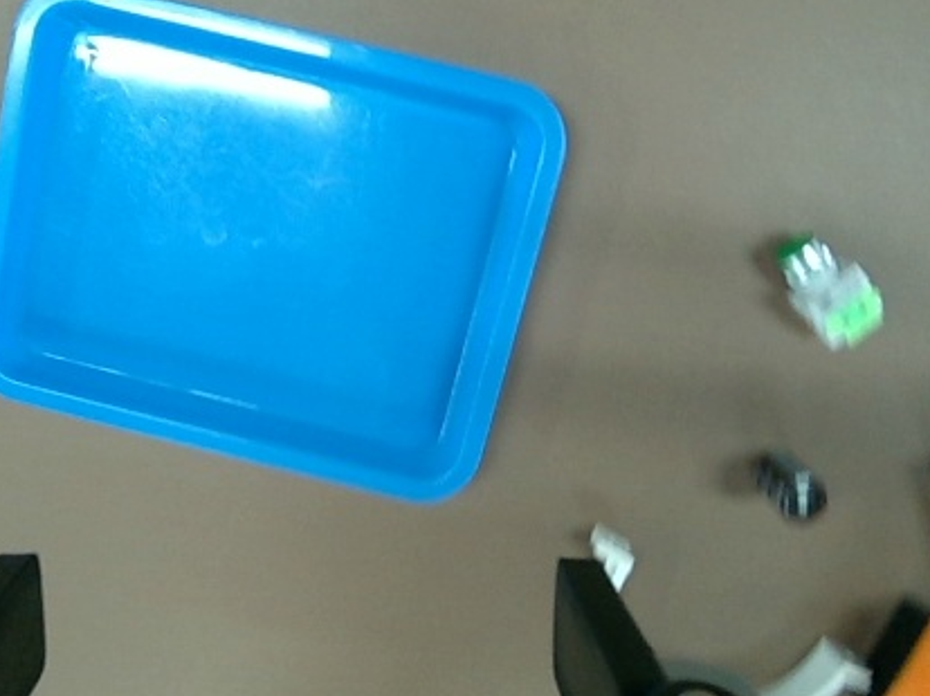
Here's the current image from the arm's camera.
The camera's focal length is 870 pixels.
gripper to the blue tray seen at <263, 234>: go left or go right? Left for the blue tray seen at <263, 234>.
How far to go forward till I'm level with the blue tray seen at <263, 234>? Around 39.4 cm forward.
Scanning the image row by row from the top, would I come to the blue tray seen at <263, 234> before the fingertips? Yes.
